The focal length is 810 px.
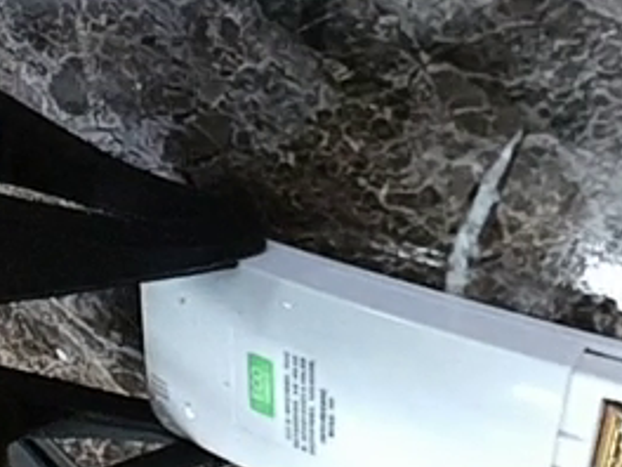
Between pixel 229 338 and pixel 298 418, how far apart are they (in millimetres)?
23

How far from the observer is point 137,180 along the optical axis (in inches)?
6.80

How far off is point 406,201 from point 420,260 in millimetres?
12

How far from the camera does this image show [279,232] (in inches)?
7.17

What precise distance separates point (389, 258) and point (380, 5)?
0.051m

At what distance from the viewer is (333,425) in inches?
6.52

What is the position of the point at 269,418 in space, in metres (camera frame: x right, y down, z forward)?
(-0.010, 0.041, 0.176)

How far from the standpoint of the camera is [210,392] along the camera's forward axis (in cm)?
18.4

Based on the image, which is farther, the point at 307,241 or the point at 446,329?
the point at 307,241

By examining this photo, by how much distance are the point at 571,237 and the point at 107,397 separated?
5.15 inches

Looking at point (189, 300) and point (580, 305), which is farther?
point (189, 300)

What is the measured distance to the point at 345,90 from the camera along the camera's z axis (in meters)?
0.161

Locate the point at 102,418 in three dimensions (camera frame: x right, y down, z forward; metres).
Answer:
(-0.055, 0.049, 0.207)

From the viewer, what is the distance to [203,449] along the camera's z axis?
200 millimetres

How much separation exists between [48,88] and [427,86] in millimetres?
119

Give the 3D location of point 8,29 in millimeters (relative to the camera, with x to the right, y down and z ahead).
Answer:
(-91, -57, 223)

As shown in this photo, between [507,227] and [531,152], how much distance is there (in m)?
0.016

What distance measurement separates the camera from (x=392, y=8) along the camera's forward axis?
0.150m

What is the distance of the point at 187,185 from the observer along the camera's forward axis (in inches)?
7.68

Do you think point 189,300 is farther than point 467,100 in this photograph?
Yes

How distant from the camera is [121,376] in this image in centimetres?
23.5
